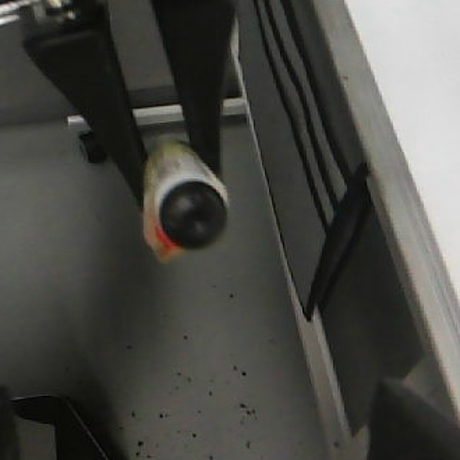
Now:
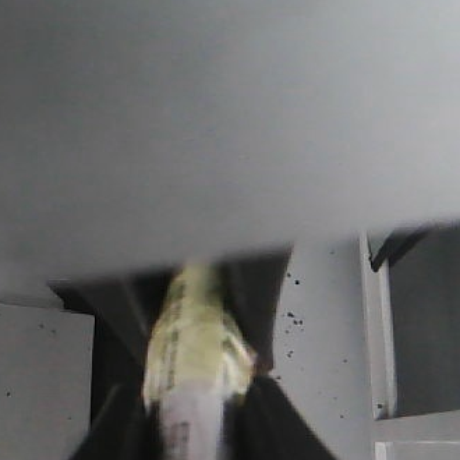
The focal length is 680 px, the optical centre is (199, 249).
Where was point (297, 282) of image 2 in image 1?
[244, 374]
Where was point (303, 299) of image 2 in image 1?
[252, 389]
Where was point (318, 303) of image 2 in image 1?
[267, 391]
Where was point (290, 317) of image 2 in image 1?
[243, 408]
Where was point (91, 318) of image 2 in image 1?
[53, 429]
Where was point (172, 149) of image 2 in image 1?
out of view
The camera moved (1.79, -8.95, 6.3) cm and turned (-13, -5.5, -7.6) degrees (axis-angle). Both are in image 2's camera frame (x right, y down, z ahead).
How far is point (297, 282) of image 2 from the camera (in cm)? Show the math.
In image 1: (244, 374)
Lens distortion: small
Without the rotation = (244, 374) rotated by (13, 5.5, 7.6) degrees = (302, 228)
Parallax in y = 228 - 282 = -54 px
Pixels from centre = 228 - 249 = -21 px
Depth = (focal length * move down - pixels from centre * move ahead) / parallax = (680 * (-8.95) - (-21) * 6.3) / (-54) = (-6086 - (-132.3)) / (-54) = -5953.7 / (-54) = 110.3 cm
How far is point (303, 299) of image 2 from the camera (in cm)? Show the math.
In image 1: (252, 389)
Lens distortion: small
Without the rotation = (252, 389) rotated by (13, 5.5, 7.6) degrees = (308, 244)
Parallax in y = 244 - 299 = -55 px
Pixels from centre = 244 - 249 = -5 px
Depth = (focal length * move down - pixels from centre * move ahead) / parallax = (680 * (-8.95) - (-5) * 6.3) / (-55) = (-6086 - (-31.5)) / (-55) = -6054.5 / (-55) = 110.1 cm
